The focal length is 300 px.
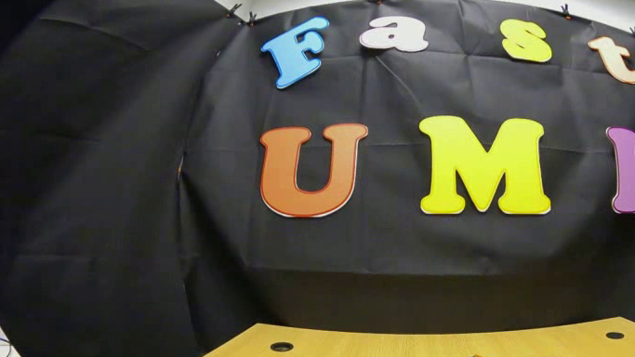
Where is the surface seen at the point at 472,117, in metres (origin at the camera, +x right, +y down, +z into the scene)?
(0.385, -0.200, 0.690)

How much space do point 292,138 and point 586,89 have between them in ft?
2.97

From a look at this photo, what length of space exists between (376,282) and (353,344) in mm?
171

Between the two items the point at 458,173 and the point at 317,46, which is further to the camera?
the point at 317,46

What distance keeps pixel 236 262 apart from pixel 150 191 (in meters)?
0.34

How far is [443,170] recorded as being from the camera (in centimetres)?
66.8

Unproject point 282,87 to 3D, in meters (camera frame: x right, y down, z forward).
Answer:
(-0.119, -0.315, 0.874)

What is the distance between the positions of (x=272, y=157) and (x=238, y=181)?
0.12 m

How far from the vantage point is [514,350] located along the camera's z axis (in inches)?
15.91

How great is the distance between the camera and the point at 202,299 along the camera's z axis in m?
0.72

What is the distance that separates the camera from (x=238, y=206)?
0.77 meters

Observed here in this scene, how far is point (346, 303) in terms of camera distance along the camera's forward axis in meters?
0.64

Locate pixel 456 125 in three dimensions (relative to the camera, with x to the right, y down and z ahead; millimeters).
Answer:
(340, -167, 693)

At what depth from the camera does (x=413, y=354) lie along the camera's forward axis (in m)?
0.47

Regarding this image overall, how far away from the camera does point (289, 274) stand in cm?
68.5

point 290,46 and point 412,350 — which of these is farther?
point 290,46

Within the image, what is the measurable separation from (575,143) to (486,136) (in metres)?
0.27

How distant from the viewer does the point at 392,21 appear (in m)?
0.87

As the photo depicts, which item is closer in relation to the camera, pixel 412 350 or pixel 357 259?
pixel 412 350

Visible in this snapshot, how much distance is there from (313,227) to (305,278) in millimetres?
141

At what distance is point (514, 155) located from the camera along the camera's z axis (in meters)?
0.63
